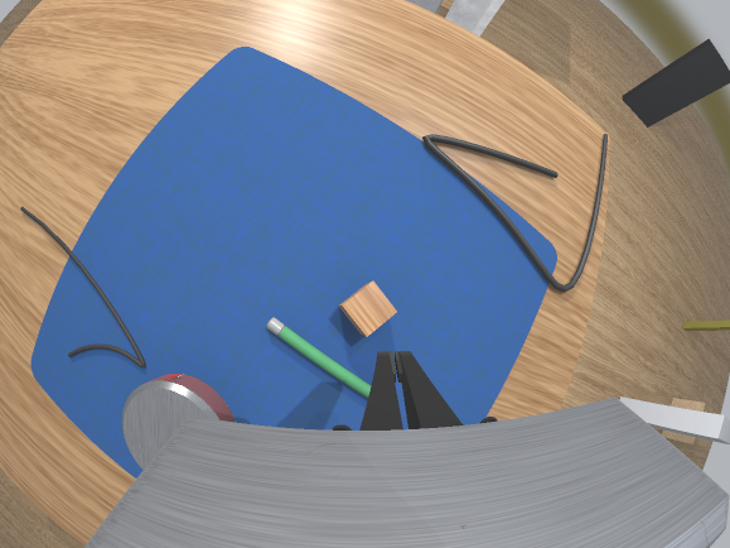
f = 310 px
Question: the depth at the pen at 318,357 (millimetres)? A rough figure will do. Spell it out.
Answer: Two hundred six millimetres

Question: Quick one: pixel 484,90 or the block at 368,308, which is farther out from the camera?
Answer: Pixel 484,90

Question: Now find how far the can at 167,412 is from the block at 368,308. (in millimetres) A rough figure will do. Spell it out.
Answer: One hundred fifty-three millimetres

Question: Which is at a greater distance from the camera, the can at 167,412 or pixel 593,81?
Answer: Pixel 593,81

Question: Measure how far the pen at 318,357 and pixel 125,46 are from each other. (in millimetres) A rough figure will do. Spell it out.
Answer: Four hundred two millimetres

Question: How far back from the lens is pixel 130,197 (millimetres)? A rough figure will do. Spell it out.
Answer: Two hundred one millimetres

Question: which one closer to camera, pixel 443,56 or pixel 236,327?
Answer: Pixel 236,327

